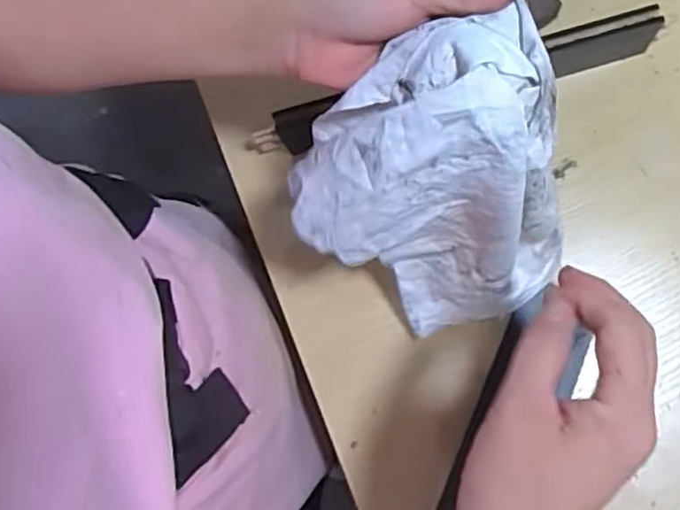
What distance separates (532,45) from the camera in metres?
0.297

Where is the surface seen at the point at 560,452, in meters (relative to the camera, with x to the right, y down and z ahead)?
(0.088, 0.075, 0.276)

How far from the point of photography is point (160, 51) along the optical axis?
13.55 inches

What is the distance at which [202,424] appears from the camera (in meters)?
0.392

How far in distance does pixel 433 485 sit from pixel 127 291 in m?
0.263

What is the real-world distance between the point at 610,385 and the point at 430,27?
175 mm

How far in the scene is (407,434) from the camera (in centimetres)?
48.9

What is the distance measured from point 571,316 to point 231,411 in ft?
0.638

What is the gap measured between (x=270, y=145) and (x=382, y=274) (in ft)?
0.415

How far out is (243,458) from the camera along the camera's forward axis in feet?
1.352

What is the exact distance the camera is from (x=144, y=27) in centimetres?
33.9

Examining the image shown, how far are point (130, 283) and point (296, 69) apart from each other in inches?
4.86

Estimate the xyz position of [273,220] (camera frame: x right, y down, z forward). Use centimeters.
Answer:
(-4.4, -2.9, 51.4)

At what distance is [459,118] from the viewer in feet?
0.953

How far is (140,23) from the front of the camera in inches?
13.35

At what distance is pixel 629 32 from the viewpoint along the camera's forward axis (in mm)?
443

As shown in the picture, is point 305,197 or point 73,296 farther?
point 305,197

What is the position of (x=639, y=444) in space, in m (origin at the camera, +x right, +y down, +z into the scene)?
(0.121, 0.074, 0.275)

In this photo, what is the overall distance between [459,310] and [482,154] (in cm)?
17.3
